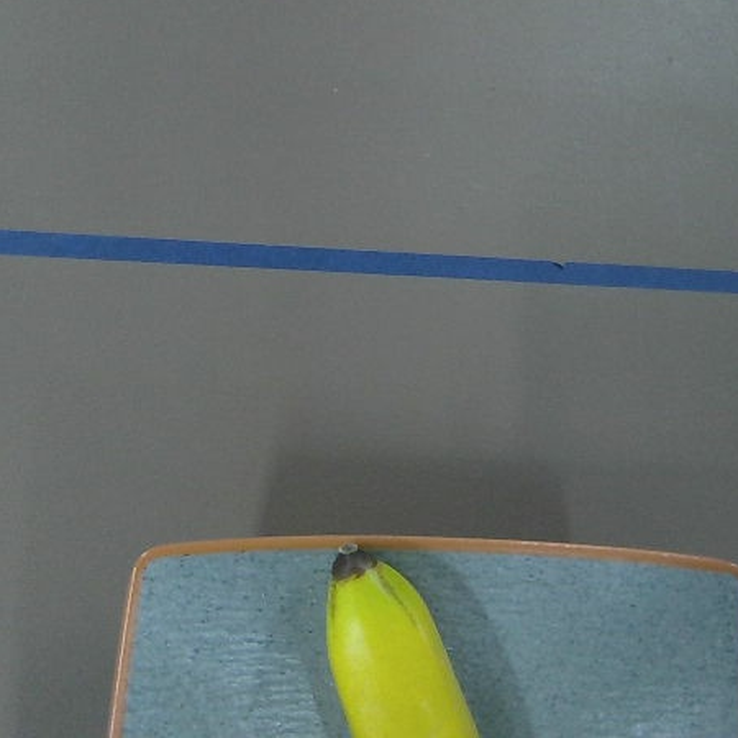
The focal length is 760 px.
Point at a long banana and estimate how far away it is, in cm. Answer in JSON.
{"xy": [399, 687], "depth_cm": 22.7}
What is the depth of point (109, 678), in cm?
29.2
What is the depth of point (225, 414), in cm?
31.0
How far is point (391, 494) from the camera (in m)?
0.314
